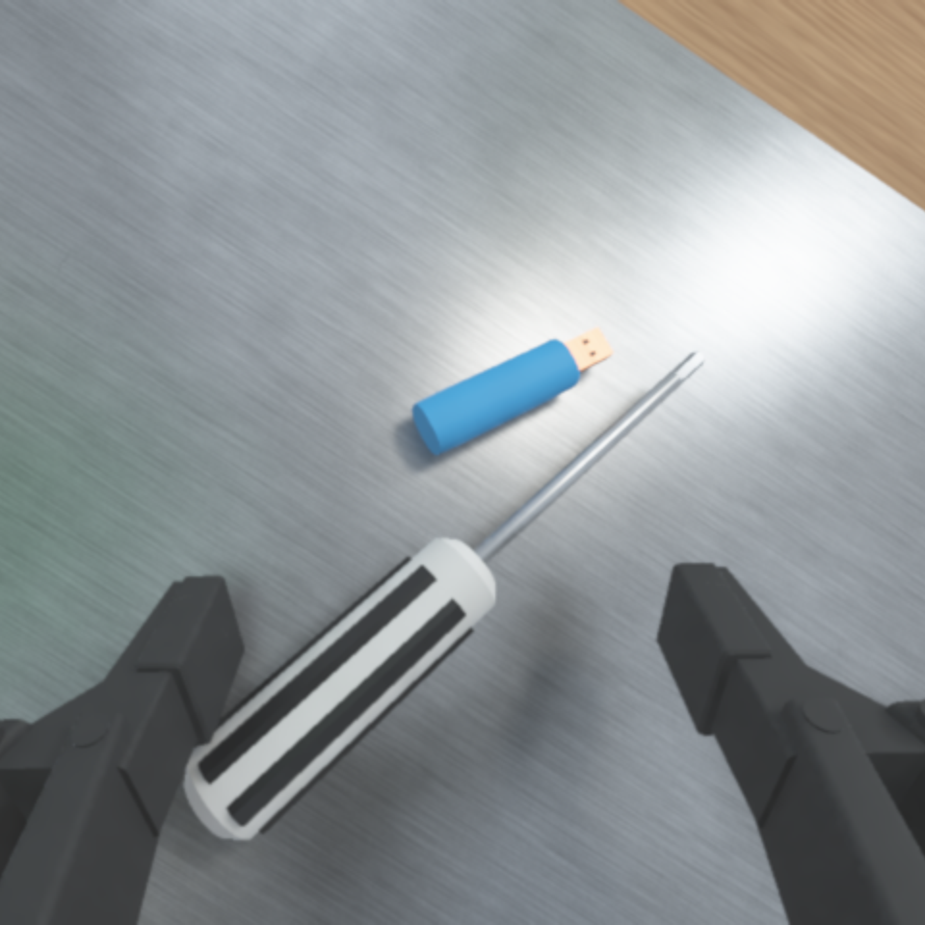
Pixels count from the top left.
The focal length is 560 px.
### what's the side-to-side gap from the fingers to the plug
right 1.4cm

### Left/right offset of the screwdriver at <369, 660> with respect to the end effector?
left 1.5cm

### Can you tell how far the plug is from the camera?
13.1cm

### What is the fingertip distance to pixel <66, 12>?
18.0cm

